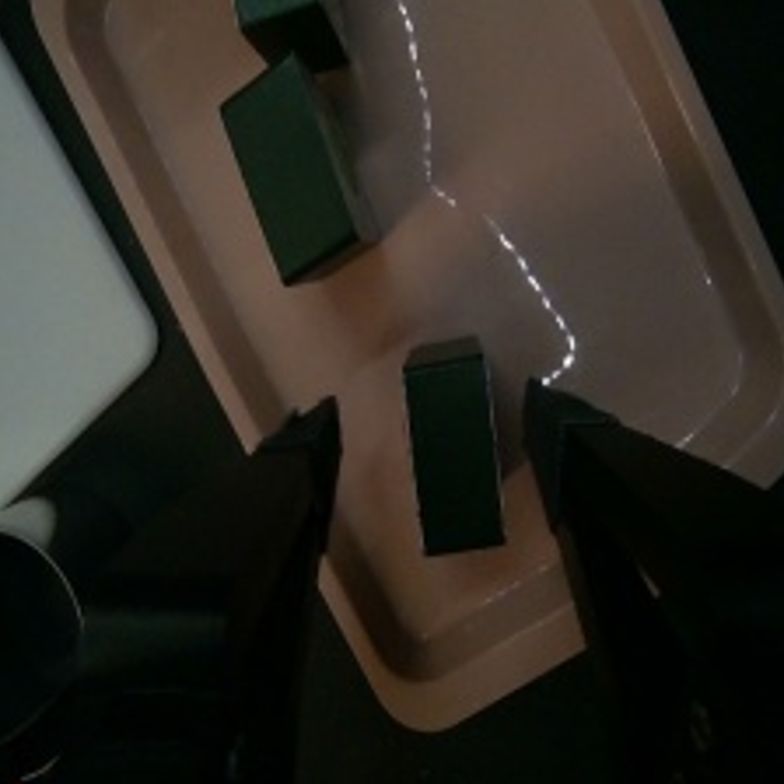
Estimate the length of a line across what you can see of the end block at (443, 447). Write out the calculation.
Actual size ≈ 1.9 cm
Edge pixels: (415, 451), (495, 442)
Size in pixels = sqrt((495 - 415)^2 + (451 - 442)^2) = 81 px
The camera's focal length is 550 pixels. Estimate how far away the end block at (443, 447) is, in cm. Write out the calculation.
Depth = focal length * actual size / size in pixels = 550 * 1.9 / 81 = 12.9 cm
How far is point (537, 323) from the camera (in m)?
0.164
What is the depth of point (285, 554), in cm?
10.2
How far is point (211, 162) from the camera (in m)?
0.166
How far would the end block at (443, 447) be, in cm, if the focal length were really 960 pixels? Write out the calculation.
Depth = focal length * actual size / size in pixels = 960 * 1.9 / 81 = 22.5 cm
